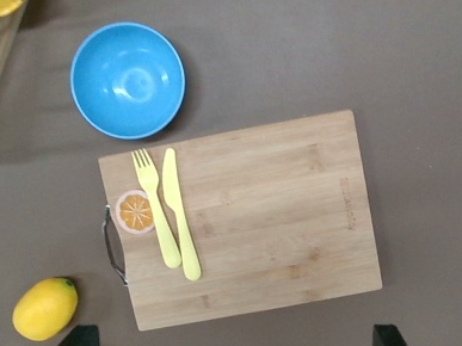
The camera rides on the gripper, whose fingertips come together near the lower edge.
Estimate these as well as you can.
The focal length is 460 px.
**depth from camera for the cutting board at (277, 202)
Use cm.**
59.1 centimeters

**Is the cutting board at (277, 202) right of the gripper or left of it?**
Right

